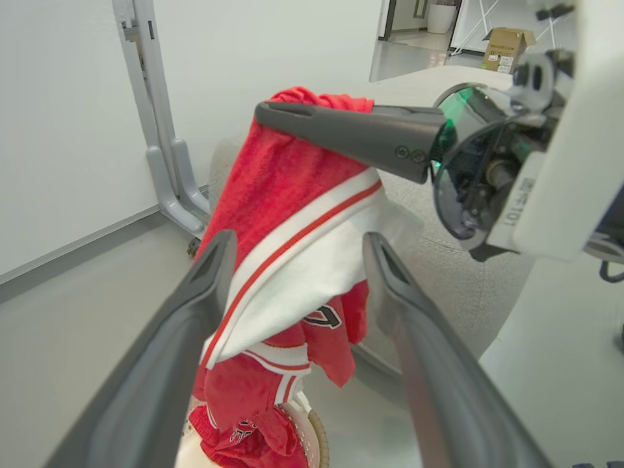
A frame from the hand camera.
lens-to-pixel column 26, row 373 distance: 528 millimeters
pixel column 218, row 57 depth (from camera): 774 millimeters
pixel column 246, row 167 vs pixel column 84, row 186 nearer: Pixel column 246, row 167
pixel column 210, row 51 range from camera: 752 millimeters
